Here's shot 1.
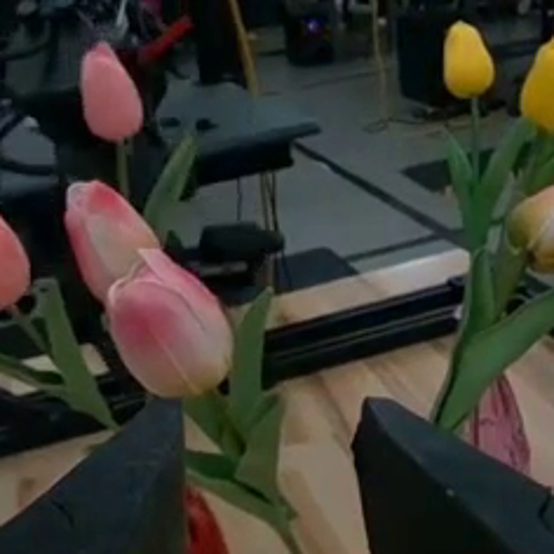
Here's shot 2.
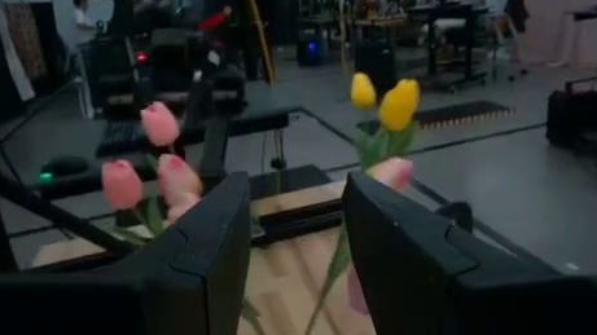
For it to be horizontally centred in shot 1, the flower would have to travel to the right.
